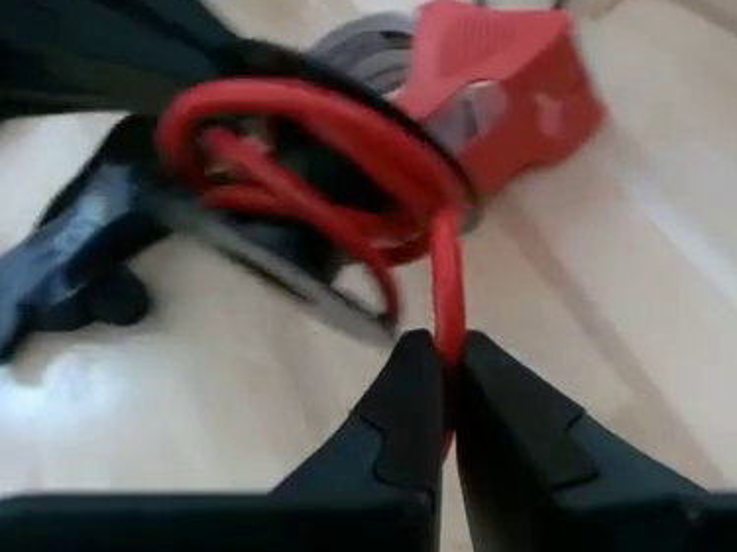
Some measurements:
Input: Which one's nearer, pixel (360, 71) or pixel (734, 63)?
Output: pixel (734, 63)
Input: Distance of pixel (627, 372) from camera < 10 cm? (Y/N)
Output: N
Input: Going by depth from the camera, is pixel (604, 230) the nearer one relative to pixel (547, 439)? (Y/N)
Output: N
